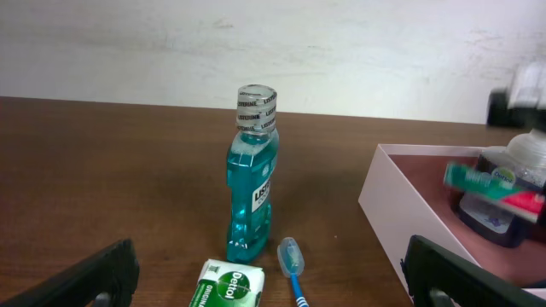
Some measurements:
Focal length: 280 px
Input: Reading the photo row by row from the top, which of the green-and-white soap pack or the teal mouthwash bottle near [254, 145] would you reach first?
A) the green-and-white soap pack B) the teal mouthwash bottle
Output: B)
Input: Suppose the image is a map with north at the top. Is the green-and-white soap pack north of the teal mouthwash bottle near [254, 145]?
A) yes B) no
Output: B)
